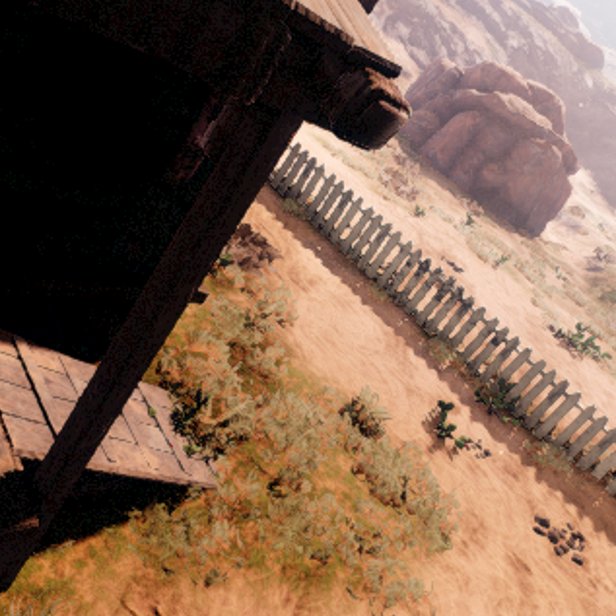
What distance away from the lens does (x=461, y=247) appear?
1595cm

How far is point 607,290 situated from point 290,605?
78.5 ft

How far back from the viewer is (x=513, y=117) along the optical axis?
2501 centimetres

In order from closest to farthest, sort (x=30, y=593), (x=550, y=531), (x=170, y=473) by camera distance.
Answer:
1. (x=30, y=593)
2. (x=170, y=473)
3. (x=550, y=531)

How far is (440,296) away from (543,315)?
5.80 meters

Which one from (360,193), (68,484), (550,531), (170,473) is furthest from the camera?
(360,193)

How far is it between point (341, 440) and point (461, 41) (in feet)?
159

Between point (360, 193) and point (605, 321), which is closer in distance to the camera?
point (360, 193)

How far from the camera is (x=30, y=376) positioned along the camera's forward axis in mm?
4101

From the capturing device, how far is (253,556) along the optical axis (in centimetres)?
493

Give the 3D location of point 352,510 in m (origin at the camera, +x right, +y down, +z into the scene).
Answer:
(0.45, 1.96, 6.01)

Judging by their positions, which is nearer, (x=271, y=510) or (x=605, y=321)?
(x=271, y=510)

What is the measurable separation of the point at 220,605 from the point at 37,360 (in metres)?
2.13

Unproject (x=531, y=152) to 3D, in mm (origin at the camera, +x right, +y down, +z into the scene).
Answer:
(9227, -6367, 24794)

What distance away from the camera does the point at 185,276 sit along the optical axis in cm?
269

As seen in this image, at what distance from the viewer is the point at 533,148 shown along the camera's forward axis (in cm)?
2473

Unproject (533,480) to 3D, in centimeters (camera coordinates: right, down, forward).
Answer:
(321, 245, 859)

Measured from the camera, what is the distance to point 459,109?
26948 mm

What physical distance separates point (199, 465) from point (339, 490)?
62.8 inches

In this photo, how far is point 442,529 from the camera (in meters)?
6.58

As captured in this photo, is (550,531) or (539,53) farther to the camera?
(539,53)

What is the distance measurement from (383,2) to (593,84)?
23.5m

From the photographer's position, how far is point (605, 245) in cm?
3157
